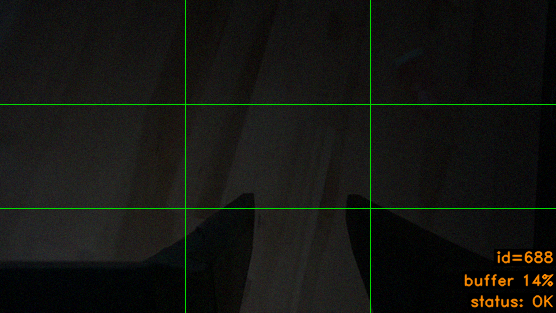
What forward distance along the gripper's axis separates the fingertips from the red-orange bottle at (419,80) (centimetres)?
21.9
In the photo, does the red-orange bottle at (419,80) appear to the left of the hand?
No.
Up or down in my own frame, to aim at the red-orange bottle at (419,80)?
up
